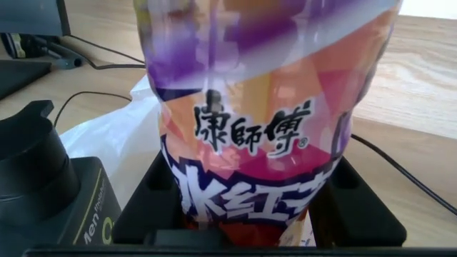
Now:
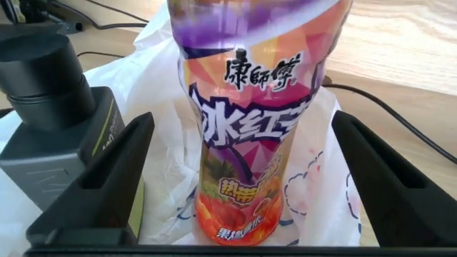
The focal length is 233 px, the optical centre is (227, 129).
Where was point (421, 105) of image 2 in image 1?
[421, 150]
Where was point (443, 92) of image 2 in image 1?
[442, 135]
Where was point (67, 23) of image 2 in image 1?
[66, 59]
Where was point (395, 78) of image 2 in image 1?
[393, 120]
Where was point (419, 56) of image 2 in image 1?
[415, 100]
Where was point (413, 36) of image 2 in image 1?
[407, 80]
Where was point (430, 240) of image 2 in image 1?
on the gripper
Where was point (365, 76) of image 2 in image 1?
[362, 118]
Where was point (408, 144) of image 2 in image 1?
[412, 197]
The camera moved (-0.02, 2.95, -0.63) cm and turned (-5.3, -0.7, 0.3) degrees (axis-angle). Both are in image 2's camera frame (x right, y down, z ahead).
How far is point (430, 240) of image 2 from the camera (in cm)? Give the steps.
In image 1: it moves with the camera, so can't triangulate
Depth by eye ≈ 6.3 cm
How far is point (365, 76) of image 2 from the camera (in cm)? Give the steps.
In image 1: (362, 118)
Lens distortion: small
Corrected for the turn = (362, 118) rotated by (5.3, 0.7, -0.3) degrees = (367, 95)
Disparity in y = 95 − 76 = 19 px
Pixels from centre = 95 − 129 = -34 px
Depth = (focal length × move down − pixels from centre × move ahead) / disparity = (233 × 2.95 − (-34) × (-0.63)) / 19 = (687.35 − 21.42) / 19 = 665.93 / 19 = 35.0 cm
